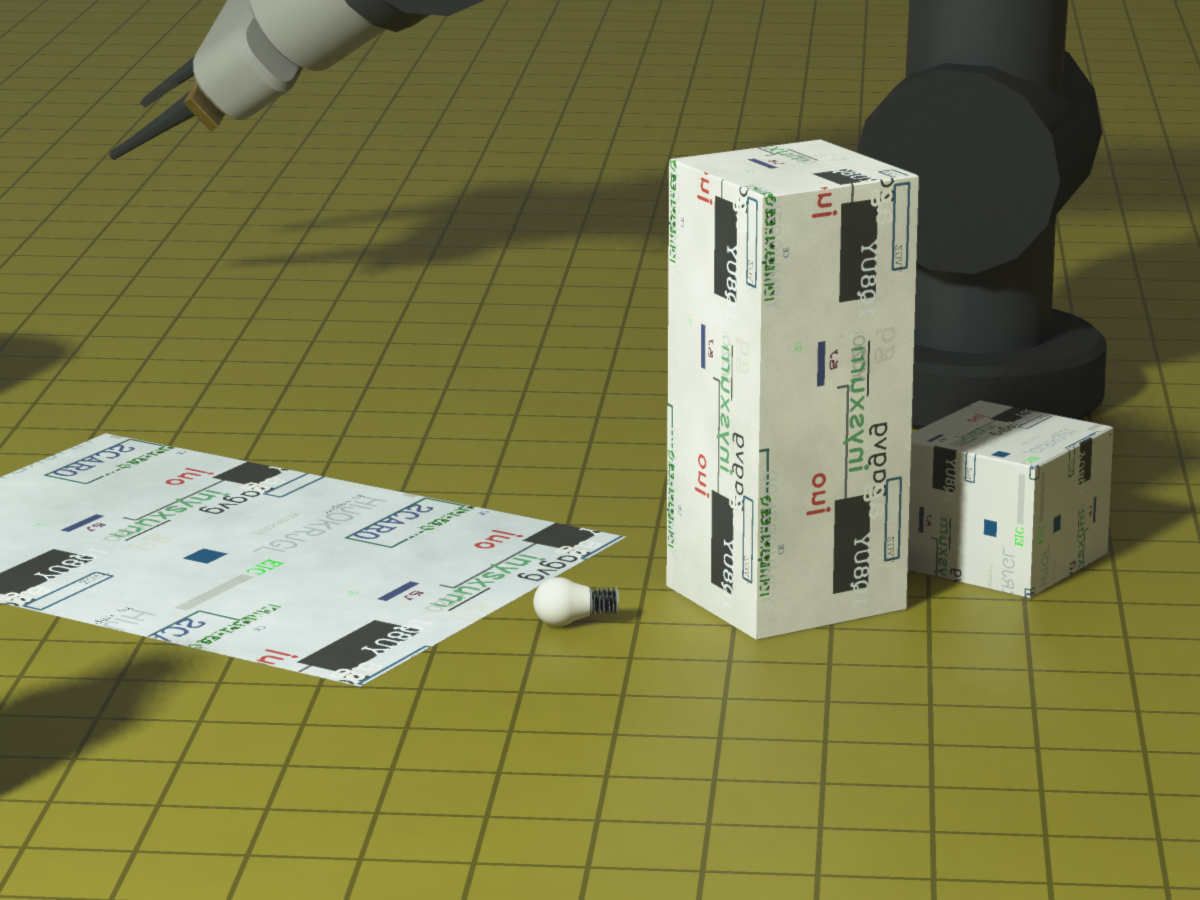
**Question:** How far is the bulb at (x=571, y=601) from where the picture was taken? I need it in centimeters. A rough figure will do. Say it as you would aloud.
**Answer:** one hundred forty-seven centimetres

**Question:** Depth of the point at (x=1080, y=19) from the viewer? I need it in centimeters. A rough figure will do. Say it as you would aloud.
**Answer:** two hundred seventy-three centimetres

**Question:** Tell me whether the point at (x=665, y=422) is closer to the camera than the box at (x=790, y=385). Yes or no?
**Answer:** no

